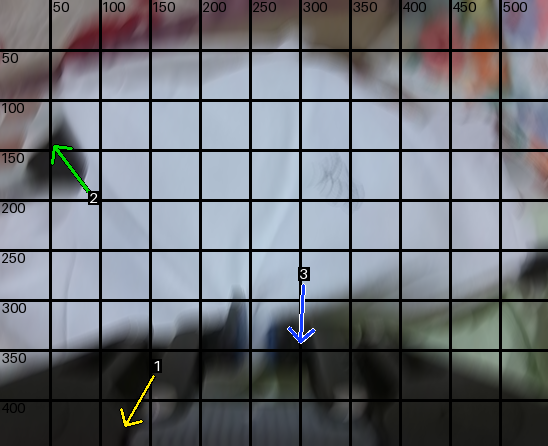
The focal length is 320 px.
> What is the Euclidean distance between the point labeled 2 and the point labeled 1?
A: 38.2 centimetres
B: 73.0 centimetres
A
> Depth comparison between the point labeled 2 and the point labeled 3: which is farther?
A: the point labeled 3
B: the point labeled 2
B
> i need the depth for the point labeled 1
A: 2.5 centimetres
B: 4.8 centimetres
B
